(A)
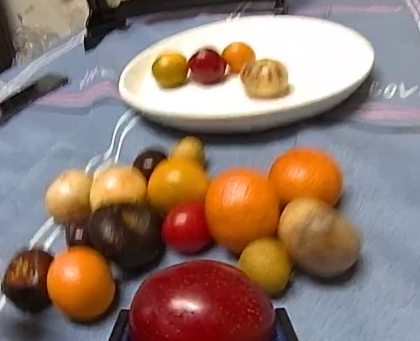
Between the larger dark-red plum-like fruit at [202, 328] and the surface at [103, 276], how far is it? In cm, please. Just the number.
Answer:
11.1
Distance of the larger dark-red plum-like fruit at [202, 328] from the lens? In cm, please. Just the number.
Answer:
9.2
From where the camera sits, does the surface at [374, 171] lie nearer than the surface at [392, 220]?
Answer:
nope
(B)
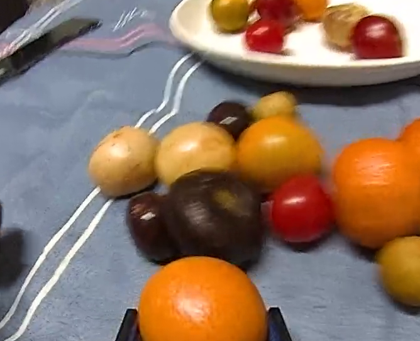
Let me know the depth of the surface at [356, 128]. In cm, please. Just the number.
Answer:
21.8
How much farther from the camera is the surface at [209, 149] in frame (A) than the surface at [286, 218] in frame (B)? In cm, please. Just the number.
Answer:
14.9
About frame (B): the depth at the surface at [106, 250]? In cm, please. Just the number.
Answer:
18.4
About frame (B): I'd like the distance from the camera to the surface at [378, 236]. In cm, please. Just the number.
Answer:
14.0
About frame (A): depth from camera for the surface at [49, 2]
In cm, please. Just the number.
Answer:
147.4
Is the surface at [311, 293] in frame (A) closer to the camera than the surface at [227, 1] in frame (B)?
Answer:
yep
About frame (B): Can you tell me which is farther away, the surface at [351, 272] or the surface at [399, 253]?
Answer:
surface at [351, 272]
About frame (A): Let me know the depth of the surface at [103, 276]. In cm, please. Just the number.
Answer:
18.8
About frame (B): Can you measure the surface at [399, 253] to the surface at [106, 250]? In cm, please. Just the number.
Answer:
13.4
